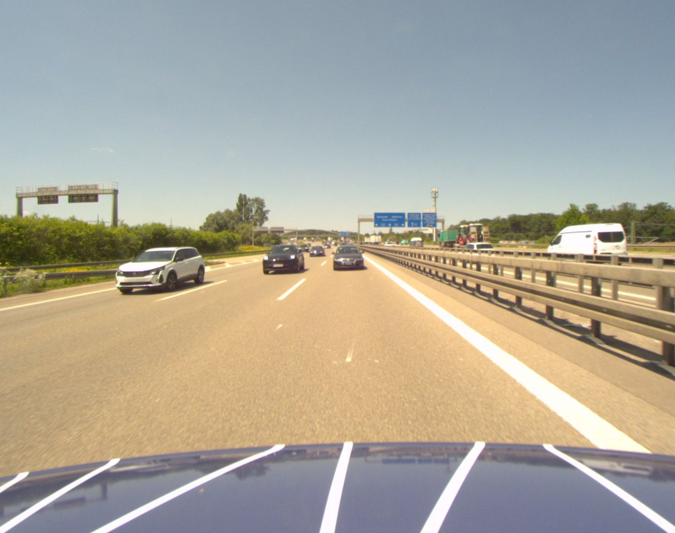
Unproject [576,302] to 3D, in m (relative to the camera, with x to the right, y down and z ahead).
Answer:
(6.26, 0.94, 10.09)

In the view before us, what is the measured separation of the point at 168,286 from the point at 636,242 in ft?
65.6

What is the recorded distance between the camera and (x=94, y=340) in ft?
24.8

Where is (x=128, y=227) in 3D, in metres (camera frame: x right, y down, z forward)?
(-27.12, -5.21, 51.26)

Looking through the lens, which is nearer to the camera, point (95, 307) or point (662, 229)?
point (95, 307)

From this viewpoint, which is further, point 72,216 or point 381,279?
point 72,216

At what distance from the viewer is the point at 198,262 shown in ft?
55.3

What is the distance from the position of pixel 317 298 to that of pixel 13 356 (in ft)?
23.5

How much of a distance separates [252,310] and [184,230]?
51148 mm

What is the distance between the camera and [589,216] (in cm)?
5550

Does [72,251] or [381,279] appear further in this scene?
[72,251]

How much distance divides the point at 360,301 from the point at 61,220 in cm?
4297

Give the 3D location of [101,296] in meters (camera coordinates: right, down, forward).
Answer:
(-8.70, 1.07, 14.68)

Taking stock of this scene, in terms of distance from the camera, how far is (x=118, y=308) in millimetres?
11542

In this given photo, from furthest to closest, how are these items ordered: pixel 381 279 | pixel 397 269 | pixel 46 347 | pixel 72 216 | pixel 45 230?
pixel 72 216 > pixel 45 230 > pixel 397 269 > pixel 381 279 > pixel 46 347

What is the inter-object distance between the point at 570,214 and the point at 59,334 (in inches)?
2444

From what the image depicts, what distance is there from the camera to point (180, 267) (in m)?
15.1

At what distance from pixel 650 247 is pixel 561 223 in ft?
146

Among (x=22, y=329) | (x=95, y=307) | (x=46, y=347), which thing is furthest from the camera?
(x=95, y=307)

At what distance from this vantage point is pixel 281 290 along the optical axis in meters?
14.4

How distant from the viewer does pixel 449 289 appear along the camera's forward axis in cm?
1320

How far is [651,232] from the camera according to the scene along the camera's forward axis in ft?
56.7

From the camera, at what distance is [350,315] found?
29.4 ft
